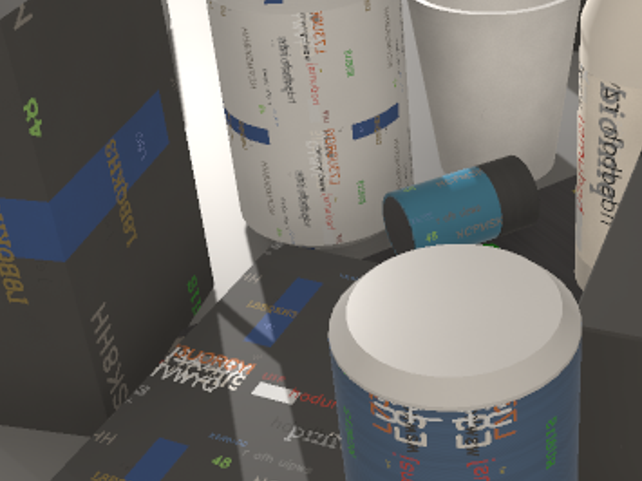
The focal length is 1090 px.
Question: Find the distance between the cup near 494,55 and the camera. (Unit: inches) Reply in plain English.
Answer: From the lens, the cup near 494,55 is about 19 inches away.

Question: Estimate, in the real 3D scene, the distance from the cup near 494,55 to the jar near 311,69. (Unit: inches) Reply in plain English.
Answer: The actual distance between the cup near 494,55 and the jar near 311,69 is close to 3 inches.

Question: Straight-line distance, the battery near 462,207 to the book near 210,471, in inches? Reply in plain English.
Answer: Going straight from the battery near 462,207 to the book near 210,471 covers 6 inches.

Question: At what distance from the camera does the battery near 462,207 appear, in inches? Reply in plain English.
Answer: The camera's distance to the battery near 462,207 comes out to 18 inches.

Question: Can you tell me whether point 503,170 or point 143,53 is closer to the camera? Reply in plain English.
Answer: The nearer to the camera, of point 503,170 and point 143,53, is point 143,53.

